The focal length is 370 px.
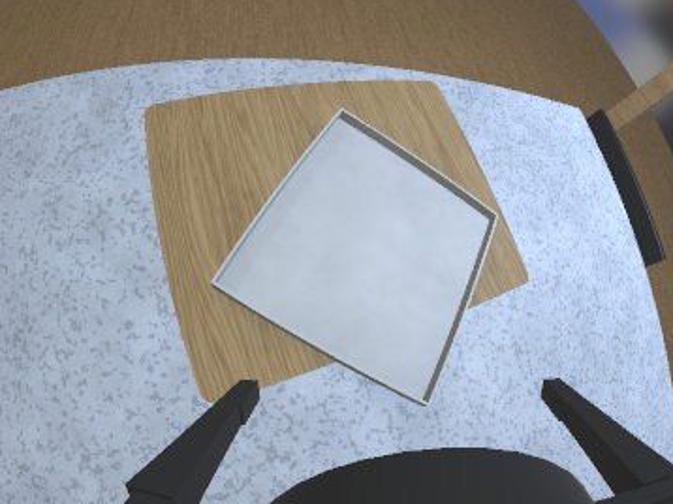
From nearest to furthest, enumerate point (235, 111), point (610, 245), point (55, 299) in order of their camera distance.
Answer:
point (55, 299) < point (235, 111) < point (610, 245)

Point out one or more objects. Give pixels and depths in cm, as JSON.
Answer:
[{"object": "tray", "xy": [365, 258], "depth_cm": 38.2}]

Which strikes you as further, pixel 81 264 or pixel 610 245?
pixel 610 245

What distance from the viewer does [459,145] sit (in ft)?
1.583

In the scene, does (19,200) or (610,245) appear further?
(610,245)

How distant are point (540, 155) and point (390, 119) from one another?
0.909 feet

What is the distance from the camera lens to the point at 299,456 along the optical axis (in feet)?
0.991

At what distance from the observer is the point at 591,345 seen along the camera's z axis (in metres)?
0.439

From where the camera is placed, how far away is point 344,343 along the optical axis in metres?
0.347

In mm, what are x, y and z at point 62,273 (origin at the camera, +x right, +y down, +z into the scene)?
(-266, 18, 294)

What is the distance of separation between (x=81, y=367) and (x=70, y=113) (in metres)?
0.286

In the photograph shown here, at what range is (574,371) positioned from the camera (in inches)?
16.33

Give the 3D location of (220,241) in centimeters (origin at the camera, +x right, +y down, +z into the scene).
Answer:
(-11.2, -1.0, 35.0)

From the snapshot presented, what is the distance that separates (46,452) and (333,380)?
0.293m

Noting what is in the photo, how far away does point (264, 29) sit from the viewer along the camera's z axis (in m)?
1.669

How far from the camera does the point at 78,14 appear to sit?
4.631ft

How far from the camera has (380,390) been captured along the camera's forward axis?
0.343 m

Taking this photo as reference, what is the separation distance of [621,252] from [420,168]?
1.409 ft
